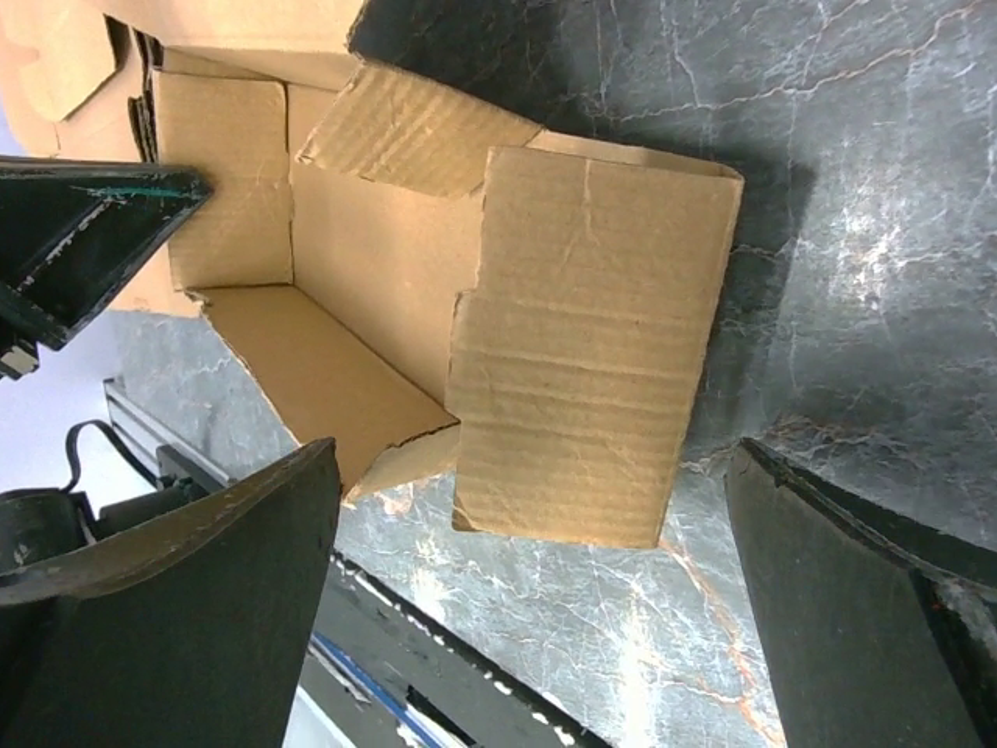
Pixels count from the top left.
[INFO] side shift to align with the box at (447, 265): 1.0 inches left.
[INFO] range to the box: 8.2 inches.
